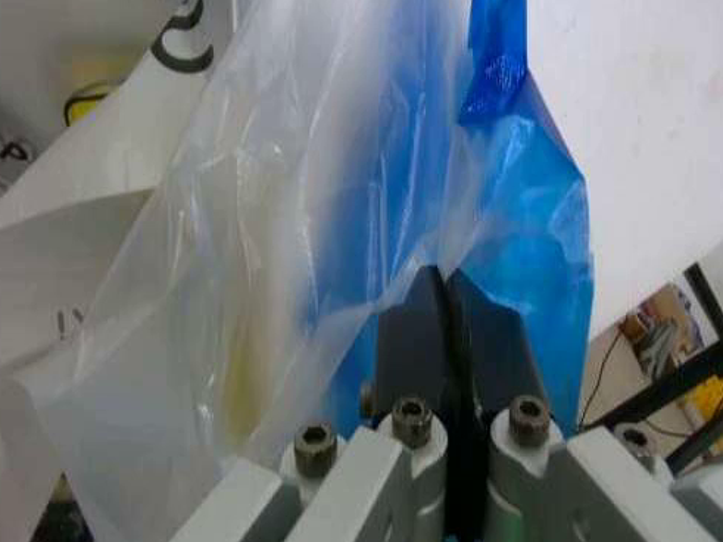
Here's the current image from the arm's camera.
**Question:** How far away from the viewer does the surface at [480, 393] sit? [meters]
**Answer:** 0.095 m.

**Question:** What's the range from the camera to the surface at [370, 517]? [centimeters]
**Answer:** 6.9 cm.

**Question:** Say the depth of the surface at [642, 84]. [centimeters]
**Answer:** 34.6 cm.

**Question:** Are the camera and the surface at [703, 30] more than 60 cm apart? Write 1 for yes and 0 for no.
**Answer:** 0

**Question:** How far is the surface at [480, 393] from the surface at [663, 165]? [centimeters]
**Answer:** 39.9 cm.

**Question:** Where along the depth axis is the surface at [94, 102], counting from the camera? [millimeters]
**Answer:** 264 mm.

